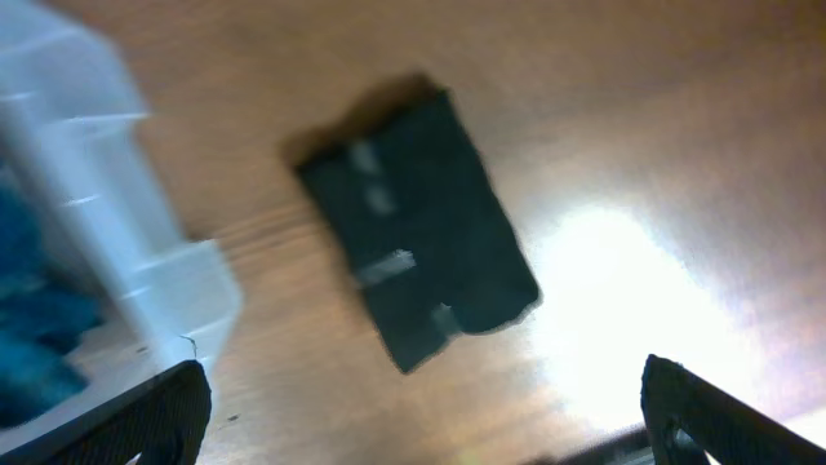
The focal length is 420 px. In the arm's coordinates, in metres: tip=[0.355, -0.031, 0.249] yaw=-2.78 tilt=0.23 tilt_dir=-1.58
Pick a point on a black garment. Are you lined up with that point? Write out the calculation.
Black garment: pixel (396, 186)
Spot straight below the gripper: (386, 214)
Offset right in the image ~ 0.007 m
Offset up in the image ~ 0.020 m
Image right, in the arm's axes = (cos(yaw), sin(yaw)) = (cos(-2.78), sin(-2.78)) = (-0.935, -0.354)
Image up, in the arm's axes = (-sin(yaw), cos(yaw)) = (0.354, -0.935)
Move = offset right * image right + offset up * image up = 0.007 * (-0.935, -0.354) + 0.020 * (0.354, -0.935) = (0.001, -0.021) m
Target = tip + move = (0.355, -0.031) + (0.001, -0.021) = (0.356, -0.052) m
Length of the move = sqrt(0.001**2 + (-0.021)**2) = 0.021 m
Lined up (within 0.02 m)? 0.021 >= 0.02, so no
